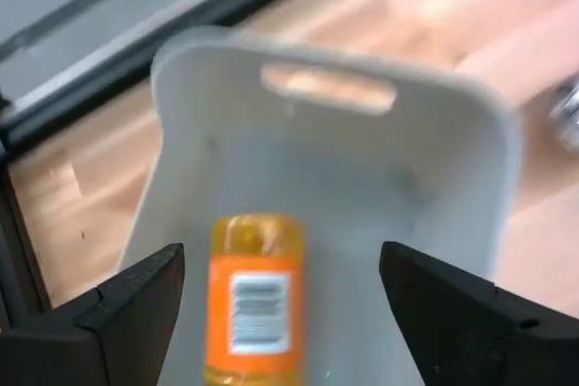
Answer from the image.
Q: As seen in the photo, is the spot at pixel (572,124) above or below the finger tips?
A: above
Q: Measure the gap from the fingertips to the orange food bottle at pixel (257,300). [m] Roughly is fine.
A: 0.04
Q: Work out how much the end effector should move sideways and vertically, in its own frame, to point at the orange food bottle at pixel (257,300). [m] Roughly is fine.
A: left: 0.01 / down: 0.03
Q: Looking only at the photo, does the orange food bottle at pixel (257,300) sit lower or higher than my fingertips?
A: lower
